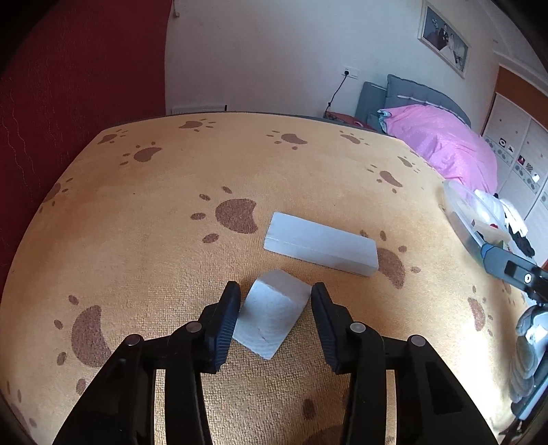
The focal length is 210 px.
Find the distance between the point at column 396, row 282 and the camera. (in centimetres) 15.5
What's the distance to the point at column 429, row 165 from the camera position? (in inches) 16.3
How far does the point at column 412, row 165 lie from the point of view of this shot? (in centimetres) 36.6
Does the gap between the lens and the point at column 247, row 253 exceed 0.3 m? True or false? false
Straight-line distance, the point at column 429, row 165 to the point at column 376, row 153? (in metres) 0.217
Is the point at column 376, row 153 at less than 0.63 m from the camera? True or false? true
